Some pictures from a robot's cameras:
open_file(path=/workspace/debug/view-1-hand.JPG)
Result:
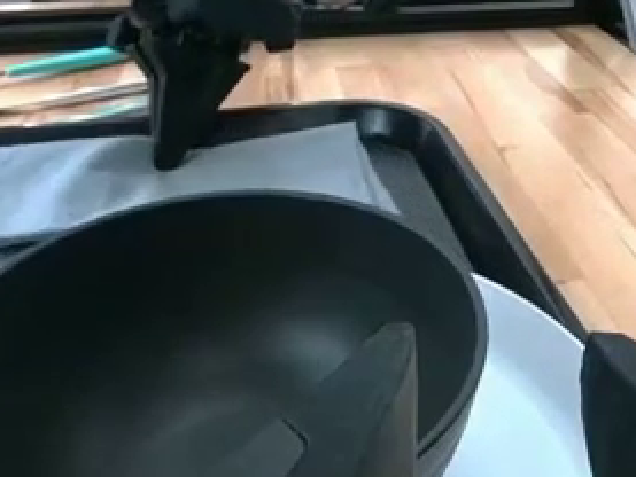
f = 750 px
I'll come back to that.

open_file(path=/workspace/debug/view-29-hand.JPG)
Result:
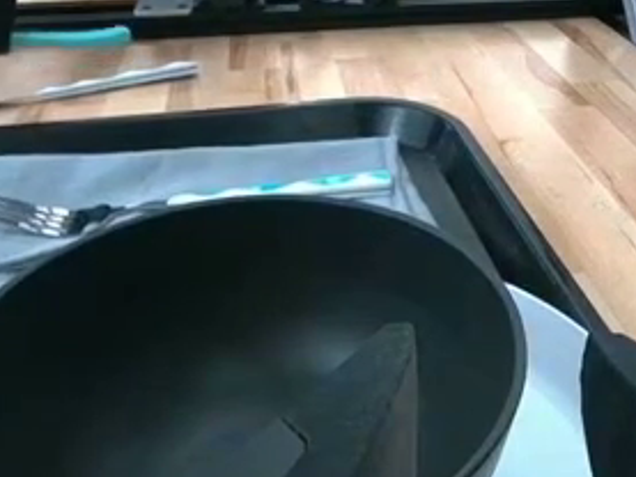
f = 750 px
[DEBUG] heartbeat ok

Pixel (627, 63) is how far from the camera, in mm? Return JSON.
{"estimate_mm": 597}
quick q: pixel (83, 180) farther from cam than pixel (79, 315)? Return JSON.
{"estimate": true}
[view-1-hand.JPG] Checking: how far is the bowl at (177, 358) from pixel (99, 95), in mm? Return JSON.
{"estimate_mm": 354}
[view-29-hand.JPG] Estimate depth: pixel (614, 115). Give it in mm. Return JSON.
{"estimate_mm": 510}
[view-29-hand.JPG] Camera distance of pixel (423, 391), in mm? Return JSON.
{"estimate_mm": 241}
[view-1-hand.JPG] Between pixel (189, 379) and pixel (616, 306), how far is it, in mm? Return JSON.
{"estimate_mm": 194}
